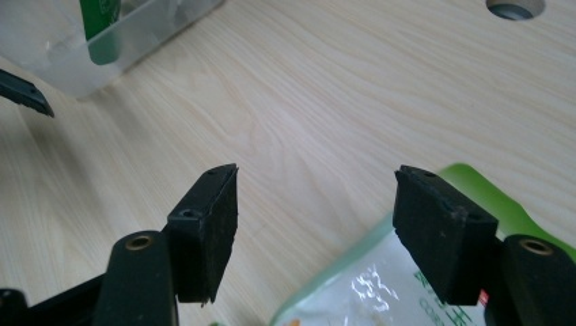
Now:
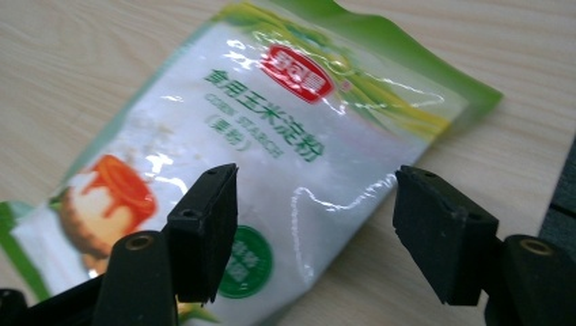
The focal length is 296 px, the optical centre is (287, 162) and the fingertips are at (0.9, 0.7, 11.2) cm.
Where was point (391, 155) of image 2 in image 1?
out of view
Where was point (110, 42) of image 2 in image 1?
[297, 165]
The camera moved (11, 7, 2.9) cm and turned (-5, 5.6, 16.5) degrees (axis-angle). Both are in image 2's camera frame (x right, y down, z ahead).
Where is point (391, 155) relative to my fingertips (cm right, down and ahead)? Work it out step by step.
Same point in image 1: out of view, so can't triangulate
Estimated depth ≈ 13.1 cm
Right of the camera = (x − centre x) × depth / focal length = (391 − 287) × 13.1 / 296 = 4.6 cm
Down from the camera = (y − centre y) × depth / focal length = (155 − 162) × 13.1 / 296 = -0.3 cm
From the fingertips = (right, down, depth) − fingertips = (4.6, -0.3, 13.1) − (0.9, 0.7, 11.2) = (3.7, -1.0, 1.9) cm
If I closed now, would that point be between the fingertips? no
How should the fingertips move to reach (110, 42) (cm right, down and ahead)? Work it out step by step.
Same point in image 1: (297, 165)
Lens distortion: small
Corrected for the turn = (297, 165) rotated by (5, -5.6, -16.5) degrees = (265, 141)
Shift in x = 265 − 110 = 155 px
Pixels from centre = 265 − 287 = -22 px
Depth = (focal length × move right − pixels from centre × move ahead) / shift = (296 × 11 − (-22) × 2.9) / 155 = (3256 − (-63.8)) / 155 = 3319.8 / 155 = 21.4 cm
Right of the camera ≈ -12.9 cm
Down from the camera ≈ -8.8 cm
From the fingertips = (right, down, depth) − fingertips = (-12.9, -8.8, 21.4) − (0.9, 0.7, 11.2) = (-13.8, -9.5, 10.2) cm
If I closed now, would that point be between the fingertips? no
